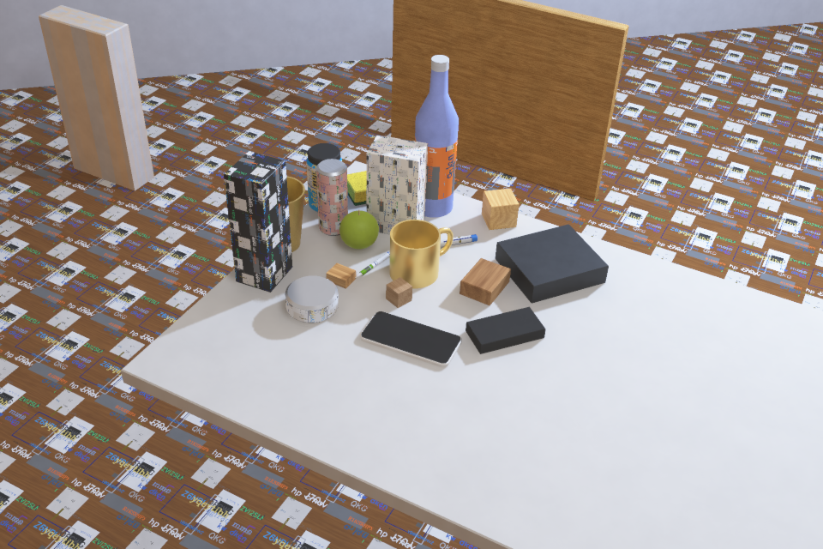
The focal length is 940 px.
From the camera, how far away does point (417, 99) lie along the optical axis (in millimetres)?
3447

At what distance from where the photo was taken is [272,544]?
2.190m

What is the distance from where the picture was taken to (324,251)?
1.658 metres

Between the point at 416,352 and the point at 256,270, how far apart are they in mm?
306

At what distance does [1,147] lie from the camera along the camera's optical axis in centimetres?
349.2

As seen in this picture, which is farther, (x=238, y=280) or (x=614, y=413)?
(x=238, y=280)

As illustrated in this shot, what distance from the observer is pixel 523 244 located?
162.7cm

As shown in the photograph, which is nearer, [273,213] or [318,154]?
[273,213]

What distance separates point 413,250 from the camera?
1535 mm

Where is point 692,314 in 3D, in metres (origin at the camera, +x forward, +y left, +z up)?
(1.555, -0.463, -0.066)

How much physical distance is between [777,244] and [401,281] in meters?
2.036

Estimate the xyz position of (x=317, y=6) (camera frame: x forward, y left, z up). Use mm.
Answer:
(3925, 391, 1116)

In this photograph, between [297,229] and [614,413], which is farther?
[297,229]

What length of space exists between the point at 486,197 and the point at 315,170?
0.312 m

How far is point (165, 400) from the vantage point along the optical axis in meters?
1.406

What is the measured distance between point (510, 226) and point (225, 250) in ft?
5.041

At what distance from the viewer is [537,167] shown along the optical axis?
3358 mm
